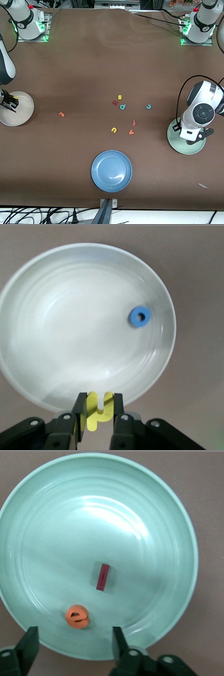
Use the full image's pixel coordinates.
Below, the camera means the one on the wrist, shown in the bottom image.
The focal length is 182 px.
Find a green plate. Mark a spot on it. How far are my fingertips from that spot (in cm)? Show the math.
Where the fingertips would meet: at (75, 634), depth ≈ 16.4 cm
Green plate: at (29, 522), depth ≈ 18.6 cm
Forward = object depth - fingertip depth = 18.6 - 16.4 = 2.2 cm
Right of the fingertips ≈ -4.9 cm
Down from the fingertips ≈ -10.7 cm
Distance = √(forward² + right² + down²) = √(2.2² + (-4.9)² + (-10.7)²) = 12.0 cm
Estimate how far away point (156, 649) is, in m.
0.20
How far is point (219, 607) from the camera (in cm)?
18.0
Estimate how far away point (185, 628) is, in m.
0.19
